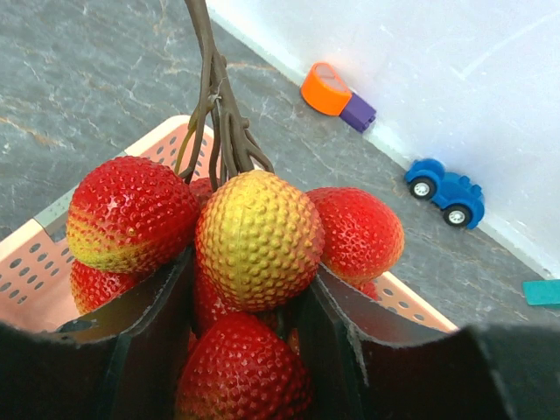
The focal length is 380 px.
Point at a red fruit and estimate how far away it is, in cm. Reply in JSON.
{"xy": [243, 381], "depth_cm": 8.5}
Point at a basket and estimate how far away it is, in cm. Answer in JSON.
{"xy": [11, 288], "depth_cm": 25.5}
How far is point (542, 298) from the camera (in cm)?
39.7
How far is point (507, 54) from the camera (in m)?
0.342
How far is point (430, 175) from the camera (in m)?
0.420
